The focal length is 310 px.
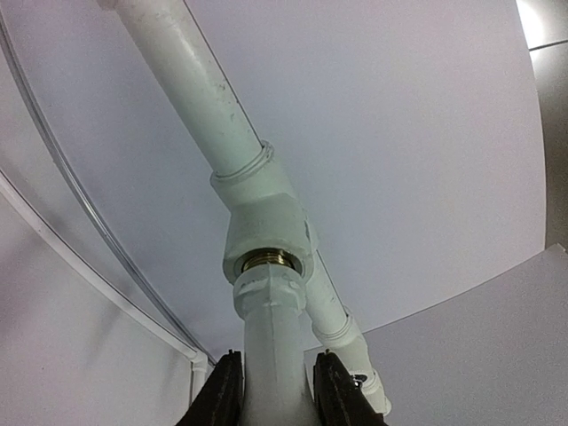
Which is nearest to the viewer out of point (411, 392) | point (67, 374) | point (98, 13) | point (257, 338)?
point (257, 338)

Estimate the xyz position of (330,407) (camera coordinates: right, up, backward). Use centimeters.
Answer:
(1.3, -5.0, -6.7)

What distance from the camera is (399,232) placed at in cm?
57.1

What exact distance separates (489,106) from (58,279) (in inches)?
31.48

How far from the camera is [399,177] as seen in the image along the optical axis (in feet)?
1.707

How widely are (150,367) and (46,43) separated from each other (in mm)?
653

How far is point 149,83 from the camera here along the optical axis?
44.7cm

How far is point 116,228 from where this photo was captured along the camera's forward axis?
0.565m

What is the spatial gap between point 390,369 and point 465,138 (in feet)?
1.687

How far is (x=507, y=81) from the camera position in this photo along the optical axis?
42.7cm

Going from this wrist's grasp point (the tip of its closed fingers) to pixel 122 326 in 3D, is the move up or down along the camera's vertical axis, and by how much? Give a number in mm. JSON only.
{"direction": "down", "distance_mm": 155}

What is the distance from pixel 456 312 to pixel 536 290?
214 mm

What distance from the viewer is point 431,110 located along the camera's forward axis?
1.523 ft

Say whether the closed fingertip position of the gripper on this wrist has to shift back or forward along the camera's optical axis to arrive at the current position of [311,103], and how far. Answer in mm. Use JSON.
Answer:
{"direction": "forward", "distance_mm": 373}

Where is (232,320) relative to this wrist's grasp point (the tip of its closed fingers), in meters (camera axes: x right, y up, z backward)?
(-0.106, -0.197, -0.582)

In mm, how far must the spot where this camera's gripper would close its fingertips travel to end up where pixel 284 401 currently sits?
24

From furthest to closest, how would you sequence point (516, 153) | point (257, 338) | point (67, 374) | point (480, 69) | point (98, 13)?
1. point (516, 153)
2. point (480, 69)
3. point (98, 13)
4. point (67, 374)
5. point (257, 338)

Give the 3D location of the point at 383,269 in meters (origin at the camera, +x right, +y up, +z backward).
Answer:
(0.223, -0.117, -0.612)

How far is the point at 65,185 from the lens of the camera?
47.5cm

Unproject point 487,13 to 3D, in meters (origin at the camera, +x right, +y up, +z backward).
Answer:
(0.376, 0.358, -0.376)

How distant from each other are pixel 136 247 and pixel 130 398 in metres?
0.300

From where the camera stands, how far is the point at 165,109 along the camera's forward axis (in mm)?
468

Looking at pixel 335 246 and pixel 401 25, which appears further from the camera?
pixel 335 246

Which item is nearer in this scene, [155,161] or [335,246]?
[155,161]

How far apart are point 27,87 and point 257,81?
0.458m

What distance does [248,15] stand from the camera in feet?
1.327

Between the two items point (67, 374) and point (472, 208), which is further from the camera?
point (472, 208)
